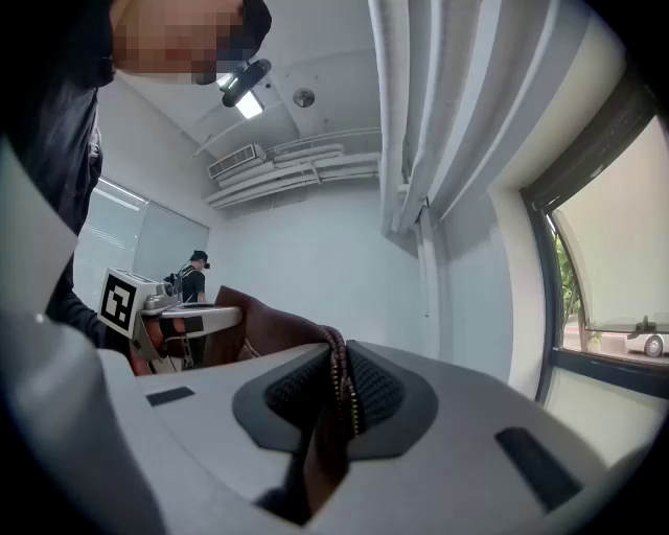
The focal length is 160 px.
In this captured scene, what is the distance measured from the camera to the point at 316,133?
5.440 ft

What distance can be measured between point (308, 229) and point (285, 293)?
888mm

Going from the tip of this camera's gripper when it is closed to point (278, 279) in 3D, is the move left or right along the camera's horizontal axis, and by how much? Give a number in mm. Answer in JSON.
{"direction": "left", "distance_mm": 748}

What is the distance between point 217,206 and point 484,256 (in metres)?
3.352

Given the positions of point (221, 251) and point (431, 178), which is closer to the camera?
point (431, 178)

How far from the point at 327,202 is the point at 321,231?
452 millimetres

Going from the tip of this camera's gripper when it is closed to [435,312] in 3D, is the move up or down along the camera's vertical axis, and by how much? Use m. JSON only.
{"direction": "down", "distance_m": 0.309}

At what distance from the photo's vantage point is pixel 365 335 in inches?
65.18

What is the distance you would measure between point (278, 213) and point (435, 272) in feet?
7.101

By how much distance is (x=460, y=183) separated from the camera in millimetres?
863

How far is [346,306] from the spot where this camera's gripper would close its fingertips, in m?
1.707

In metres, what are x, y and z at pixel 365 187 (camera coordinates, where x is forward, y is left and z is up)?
(2.038, -0.401, 1.106)

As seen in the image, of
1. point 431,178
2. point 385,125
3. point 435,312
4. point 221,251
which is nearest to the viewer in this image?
point 385,125

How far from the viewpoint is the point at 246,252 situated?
2217 millimetres

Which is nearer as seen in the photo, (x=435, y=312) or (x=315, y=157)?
(x=435, y=312)

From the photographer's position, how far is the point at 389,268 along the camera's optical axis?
175.1 centimetres

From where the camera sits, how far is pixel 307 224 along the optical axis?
82.53 inches

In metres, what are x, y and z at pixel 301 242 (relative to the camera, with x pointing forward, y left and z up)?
(2.052, 0.457, 0.327)

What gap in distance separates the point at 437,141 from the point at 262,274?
2238 mm

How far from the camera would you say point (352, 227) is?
1950mm

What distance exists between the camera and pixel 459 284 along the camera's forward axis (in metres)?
1.062

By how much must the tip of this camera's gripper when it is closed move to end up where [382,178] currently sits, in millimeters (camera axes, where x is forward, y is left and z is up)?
(843, -310, 646)

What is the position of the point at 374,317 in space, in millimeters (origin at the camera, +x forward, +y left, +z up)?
(1674, -421, -543)

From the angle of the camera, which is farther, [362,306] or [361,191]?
[361,191]

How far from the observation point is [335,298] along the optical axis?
5.941 feet

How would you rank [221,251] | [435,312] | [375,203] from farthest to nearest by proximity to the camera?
[221,251]
[375,203]
[435,312]

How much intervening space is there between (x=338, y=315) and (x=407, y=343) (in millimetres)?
824
